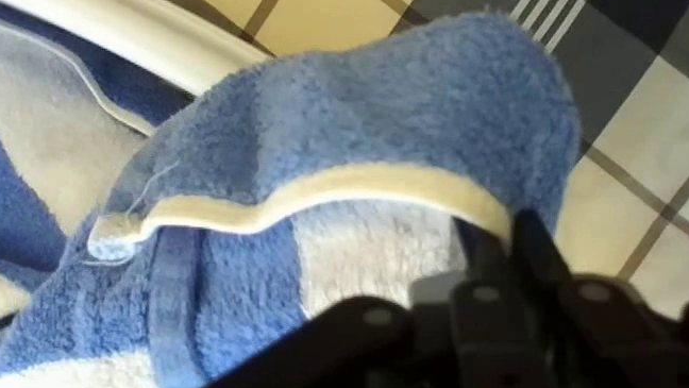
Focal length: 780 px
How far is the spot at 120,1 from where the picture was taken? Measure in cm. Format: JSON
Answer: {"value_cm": 32.0}
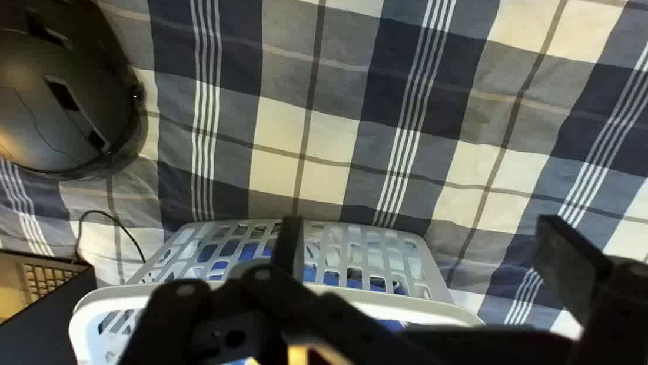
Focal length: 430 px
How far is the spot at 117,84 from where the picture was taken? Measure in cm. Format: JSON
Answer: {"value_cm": 59.0}
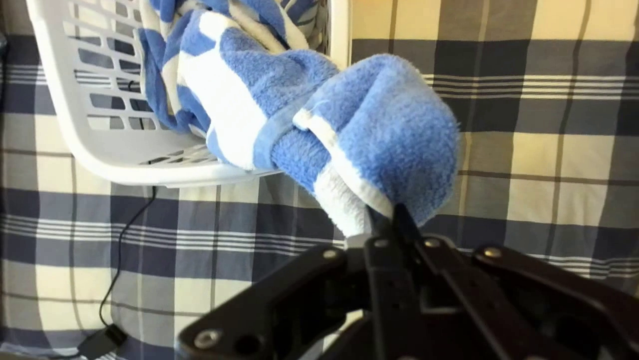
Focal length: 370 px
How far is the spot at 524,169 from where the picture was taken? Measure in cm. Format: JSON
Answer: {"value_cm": 64.4}
